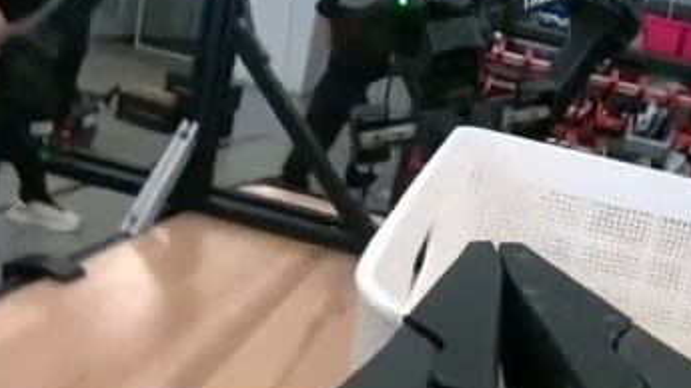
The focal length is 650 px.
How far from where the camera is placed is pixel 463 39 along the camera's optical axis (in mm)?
518

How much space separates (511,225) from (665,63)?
2.056m

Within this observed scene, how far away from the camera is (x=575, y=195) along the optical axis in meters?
0.386

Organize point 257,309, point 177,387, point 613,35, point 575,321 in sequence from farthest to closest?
point 613,35 > point 257,309 > point 177,387 > point 575,321

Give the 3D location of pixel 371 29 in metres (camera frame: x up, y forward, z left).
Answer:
(0.143, 0.557, -0.024)

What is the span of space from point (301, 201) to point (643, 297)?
0.553 m

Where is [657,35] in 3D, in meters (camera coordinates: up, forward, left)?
(0.552, 2.105, -1.085)

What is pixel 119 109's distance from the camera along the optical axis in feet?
13.303

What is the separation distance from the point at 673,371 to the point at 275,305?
57.1 centimetres

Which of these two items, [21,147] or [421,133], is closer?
[421,133]

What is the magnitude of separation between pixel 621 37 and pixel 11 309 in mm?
686

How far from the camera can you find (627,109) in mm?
2273

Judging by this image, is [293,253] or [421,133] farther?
[293,253]

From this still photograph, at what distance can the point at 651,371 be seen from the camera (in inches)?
2.36

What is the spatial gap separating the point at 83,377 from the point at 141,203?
29.6 centimetres

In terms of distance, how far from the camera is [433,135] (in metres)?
0.526

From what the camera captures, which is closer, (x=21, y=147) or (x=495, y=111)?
(x=495, y=111)

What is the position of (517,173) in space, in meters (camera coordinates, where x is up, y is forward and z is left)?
(0.013, 0.391, -0.107)

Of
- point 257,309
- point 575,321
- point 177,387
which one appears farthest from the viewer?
point 257,309

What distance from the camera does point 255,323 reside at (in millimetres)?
576

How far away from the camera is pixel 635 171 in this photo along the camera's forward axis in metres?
0.376

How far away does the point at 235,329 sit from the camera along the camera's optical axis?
55.9 cm

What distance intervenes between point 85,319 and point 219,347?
10.6 centimetres
